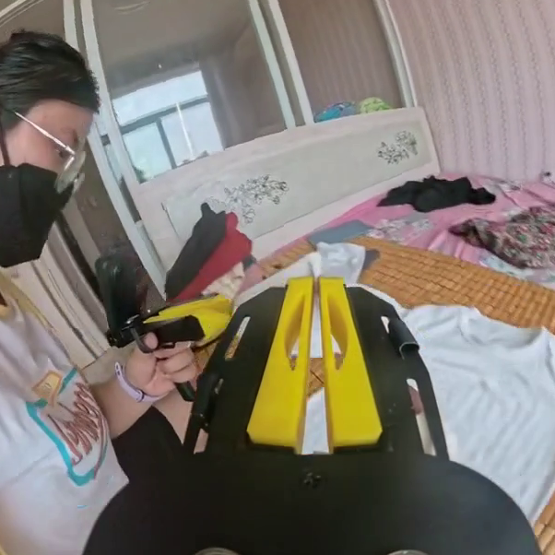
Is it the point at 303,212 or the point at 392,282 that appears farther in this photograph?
the point at 303,212

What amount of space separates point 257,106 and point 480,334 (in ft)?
4.412

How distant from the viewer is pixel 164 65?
94.0 cm

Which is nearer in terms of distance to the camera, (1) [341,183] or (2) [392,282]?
(2) [392,282]

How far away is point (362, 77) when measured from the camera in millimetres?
1533

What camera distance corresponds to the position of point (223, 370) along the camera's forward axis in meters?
0.076

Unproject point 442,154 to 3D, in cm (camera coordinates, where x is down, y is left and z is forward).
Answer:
(-87.3, -112.1, 144.5)

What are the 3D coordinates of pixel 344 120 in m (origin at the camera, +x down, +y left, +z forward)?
(-0.839, -0.332, 1.200)

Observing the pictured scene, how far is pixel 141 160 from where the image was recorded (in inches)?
40.86

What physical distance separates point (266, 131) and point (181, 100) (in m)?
0.455

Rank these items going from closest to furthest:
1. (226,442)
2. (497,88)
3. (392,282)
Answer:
(226,442)
(392,282)
(497,88)

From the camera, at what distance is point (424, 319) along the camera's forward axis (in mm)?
521

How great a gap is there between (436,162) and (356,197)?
79.4 cm

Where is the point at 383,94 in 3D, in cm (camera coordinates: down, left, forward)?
(-133.5, -71.9, 149.3)

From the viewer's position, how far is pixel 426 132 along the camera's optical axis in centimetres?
141.1

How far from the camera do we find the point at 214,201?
107.1cm

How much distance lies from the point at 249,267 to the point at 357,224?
2.077ft

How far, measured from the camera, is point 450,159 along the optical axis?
1413 mm

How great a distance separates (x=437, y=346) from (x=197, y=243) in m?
0.668

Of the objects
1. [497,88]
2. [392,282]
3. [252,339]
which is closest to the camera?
[252,339]

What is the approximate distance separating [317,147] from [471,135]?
3.437 ft

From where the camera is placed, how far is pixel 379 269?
792 millimetres

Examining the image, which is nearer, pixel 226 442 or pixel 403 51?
pixel 226 442
